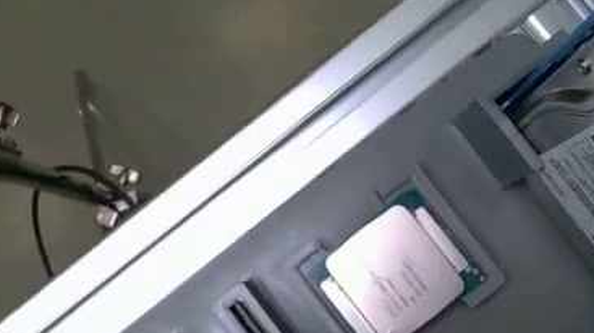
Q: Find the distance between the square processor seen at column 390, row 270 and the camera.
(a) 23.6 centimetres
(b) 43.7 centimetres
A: a
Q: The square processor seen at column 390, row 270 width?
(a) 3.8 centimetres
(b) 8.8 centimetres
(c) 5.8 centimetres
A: a
